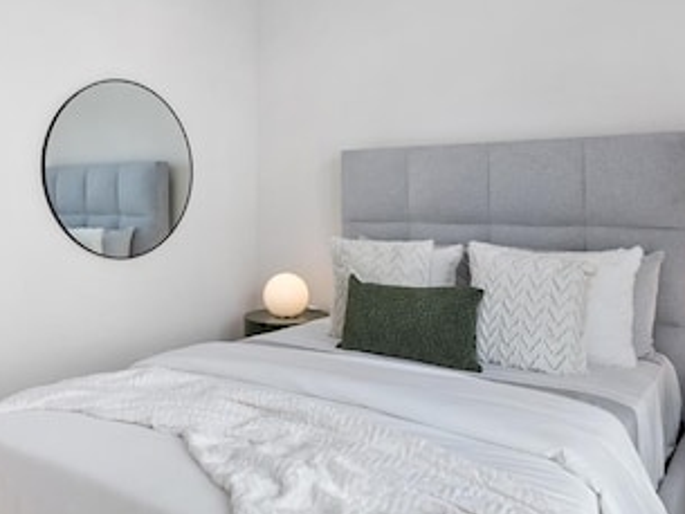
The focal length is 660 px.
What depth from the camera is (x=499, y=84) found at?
3.22 meters

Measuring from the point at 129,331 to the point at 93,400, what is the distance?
1.44 metres

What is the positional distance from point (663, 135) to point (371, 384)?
162 cm

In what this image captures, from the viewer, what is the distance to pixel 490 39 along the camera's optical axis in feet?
10.6

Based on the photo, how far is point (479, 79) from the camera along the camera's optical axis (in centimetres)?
328

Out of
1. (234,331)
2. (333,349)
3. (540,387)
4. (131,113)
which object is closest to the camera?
(540,387)

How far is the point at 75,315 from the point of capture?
3.15 metres

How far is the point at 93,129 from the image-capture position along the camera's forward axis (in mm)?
3115

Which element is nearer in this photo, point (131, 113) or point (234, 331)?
point (131, 113)

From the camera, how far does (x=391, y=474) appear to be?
1.57 m

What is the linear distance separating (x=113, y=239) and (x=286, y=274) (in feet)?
3.29

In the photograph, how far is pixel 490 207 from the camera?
318cm

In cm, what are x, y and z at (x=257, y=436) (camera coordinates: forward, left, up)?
(178, 23, -46)

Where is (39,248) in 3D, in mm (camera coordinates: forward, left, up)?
(2968, 1403, 47)

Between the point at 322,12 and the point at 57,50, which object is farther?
the point at 322,12

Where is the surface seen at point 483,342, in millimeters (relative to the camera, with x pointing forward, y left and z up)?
(2632, -531, -313)

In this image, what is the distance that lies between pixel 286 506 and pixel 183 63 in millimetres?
2842

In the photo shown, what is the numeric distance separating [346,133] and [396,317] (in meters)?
1.46

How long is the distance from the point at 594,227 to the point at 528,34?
965 mm

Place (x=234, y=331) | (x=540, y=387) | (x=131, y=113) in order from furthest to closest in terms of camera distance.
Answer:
(x=234, y=331) → (x=131, y=113) → (x=540, y=387)

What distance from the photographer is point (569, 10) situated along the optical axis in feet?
9.83

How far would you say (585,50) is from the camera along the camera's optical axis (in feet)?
9.78
